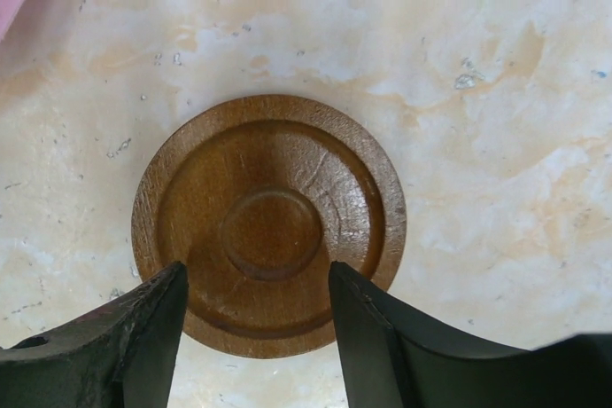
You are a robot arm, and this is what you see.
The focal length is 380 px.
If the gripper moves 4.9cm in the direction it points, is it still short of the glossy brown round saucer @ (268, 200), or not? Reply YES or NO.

NO

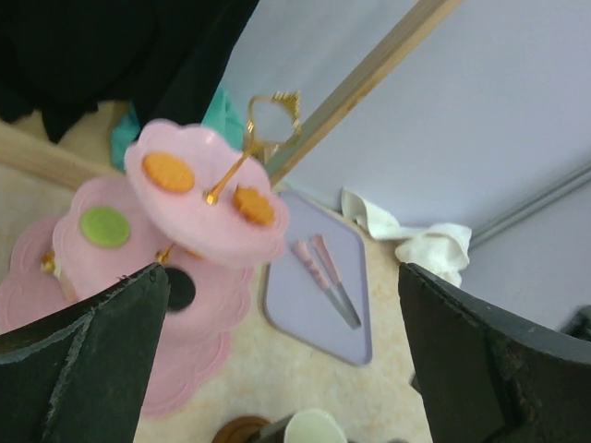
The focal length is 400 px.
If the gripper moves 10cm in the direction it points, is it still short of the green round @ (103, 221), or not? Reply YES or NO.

YES

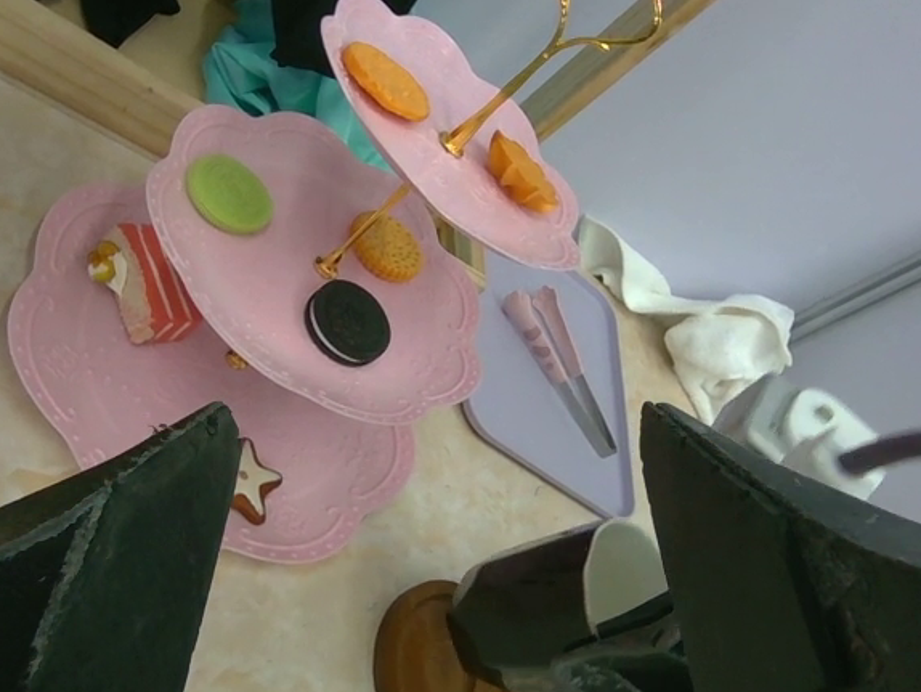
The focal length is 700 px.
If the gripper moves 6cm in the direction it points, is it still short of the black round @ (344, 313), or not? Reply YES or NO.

YES

